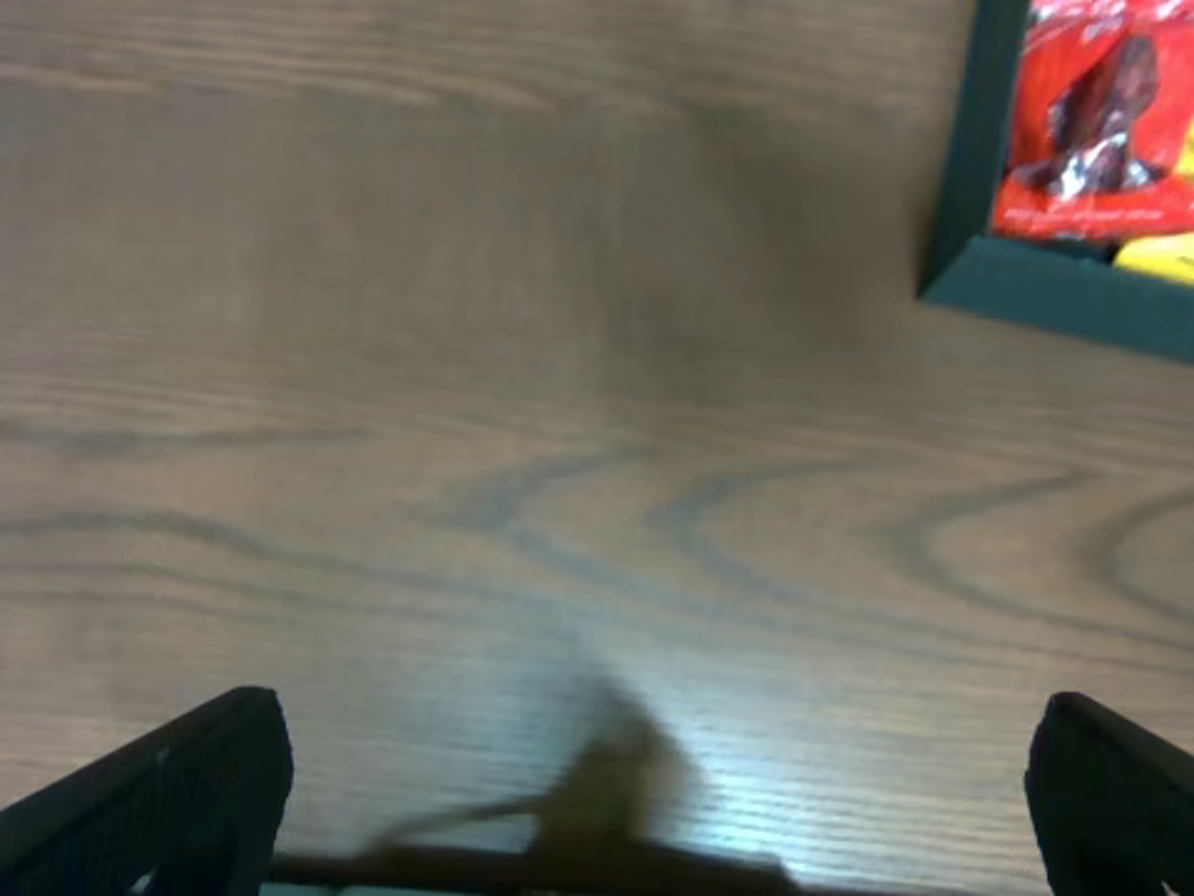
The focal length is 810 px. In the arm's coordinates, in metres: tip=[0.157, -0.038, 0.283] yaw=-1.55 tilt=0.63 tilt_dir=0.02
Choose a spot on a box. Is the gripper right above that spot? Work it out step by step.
Box: at (1048, 284)
Where the gripper would land: (648, 624)
Error right in the picture ≈ 0.174 m
Error up in the picture ≈ 0.149 m
Picture right, in the arm's axes = (cos(yaw), sin(yaw)) = (cos(-1.55), sin(-1.55)) = (0.021, -1.000)
Picture up, in the arm's axes = (-sin(yaw), cos(yaw)) = (1.000, 0.021)
Move = error right × picture right + error up × picture up = 0.174 × (0.021, -1.000) + 0.149 × (1.000, 0.021) = (0.153, -0.171) m
New position = tip + move = (0.157, -0.038) + (0.153, -0.171) = (0.310, -0.209) m
Length of the move = √(0.153² + (-0.171)²) = 0.229 m
Lined up (within 0.02 m)? 0.229 ≥ 0.02, so no
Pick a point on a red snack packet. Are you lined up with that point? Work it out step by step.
Red snack packet: at (1125, 58)
Where the gripper would land: (648, 624)
Error right in the picture ≈ 0.209 m
Error up in the picture ≈ 0.250 m
Picture right, in the arm's axes = (cos(yaw), sin(yaw)) = (cos(-1.55), sin(-1.55)) = (0.021, -1.000)
Picture up, in the arm's axes = (-sin(yaw), cos(yaw)) = (1.000, 0.021)
Move = error right × picture right + error up × picture up = 0.209 × (0.021, -1.000) + 0.250 × (1.000, 0.021) = (0.254, -0.204) m
New position = tip + move = (0.157, -0.038) + (0.254, -0.204) = (0.411, -0.242) m
Length of the move = √(0.254² + (-0.204)²) = 0.326 m
Lined up (within 0.02 m)? 0.326 ≥ 0.02, so no
